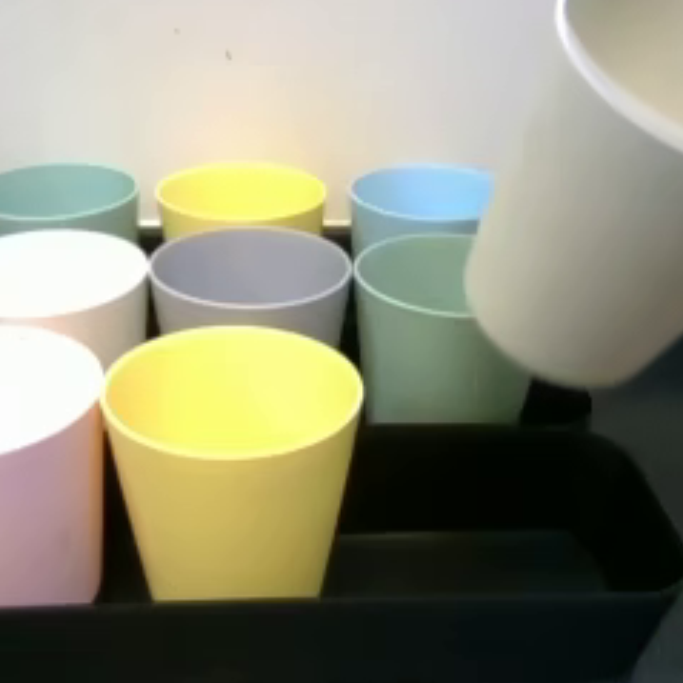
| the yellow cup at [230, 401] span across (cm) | 6 |
